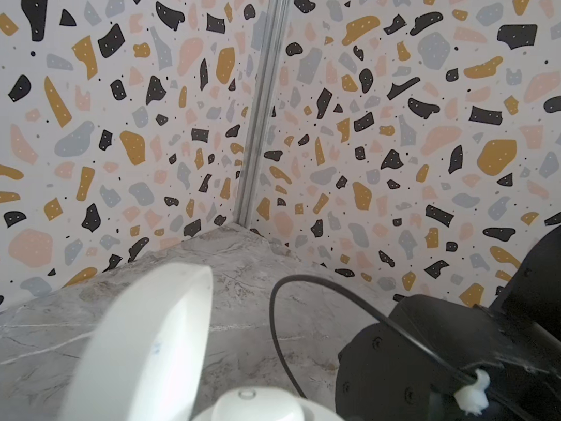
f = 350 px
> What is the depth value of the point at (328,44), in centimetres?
76.1 cm
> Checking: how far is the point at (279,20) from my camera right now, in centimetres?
77.2 cm
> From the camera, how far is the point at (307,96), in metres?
0.801 m
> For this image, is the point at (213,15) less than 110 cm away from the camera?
yes
